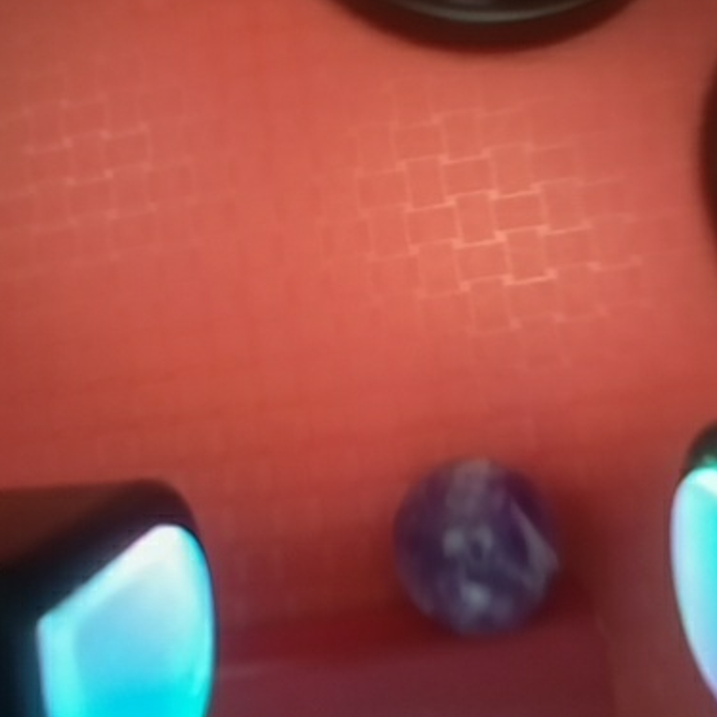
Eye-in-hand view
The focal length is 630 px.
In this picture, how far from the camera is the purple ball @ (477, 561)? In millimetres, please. 89 millimetres.
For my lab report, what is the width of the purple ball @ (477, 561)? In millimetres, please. 24 millimetres wide.
